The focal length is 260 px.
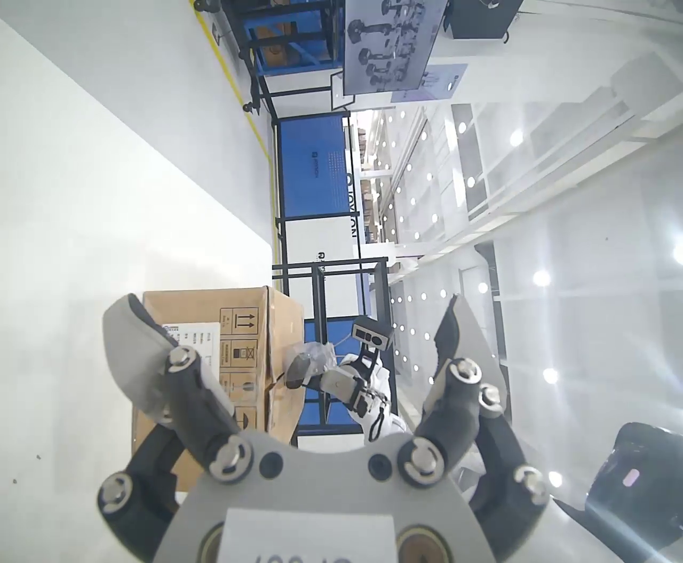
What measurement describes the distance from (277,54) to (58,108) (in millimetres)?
3313

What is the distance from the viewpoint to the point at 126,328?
0.078 meters

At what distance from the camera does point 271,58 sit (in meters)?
2.634

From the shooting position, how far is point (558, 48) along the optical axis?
270.8cm

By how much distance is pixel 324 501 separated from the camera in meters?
0.051

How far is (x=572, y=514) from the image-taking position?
42.3 centimetres

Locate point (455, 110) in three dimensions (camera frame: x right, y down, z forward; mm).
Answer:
(2494, -3379, 4747)

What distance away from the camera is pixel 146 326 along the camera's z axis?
0.079 meters

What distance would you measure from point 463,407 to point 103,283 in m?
0.341

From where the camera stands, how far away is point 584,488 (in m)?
3.207

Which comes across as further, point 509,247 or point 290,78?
point 509,247

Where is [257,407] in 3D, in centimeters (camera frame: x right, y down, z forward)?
(-8.3, 14.5, 30.3)

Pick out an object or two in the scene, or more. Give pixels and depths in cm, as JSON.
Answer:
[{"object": "box", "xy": [240, 331], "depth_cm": 31.7}]

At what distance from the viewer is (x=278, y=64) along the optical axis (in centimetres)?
269.8

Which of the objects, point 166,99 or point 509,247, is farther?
point 509,247

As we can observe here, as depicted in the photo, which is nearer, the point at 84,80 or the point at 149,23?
the point at 84,80

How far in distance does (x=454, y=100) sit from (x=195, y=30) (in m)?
3.368

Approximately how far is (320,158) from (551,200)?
4097mm
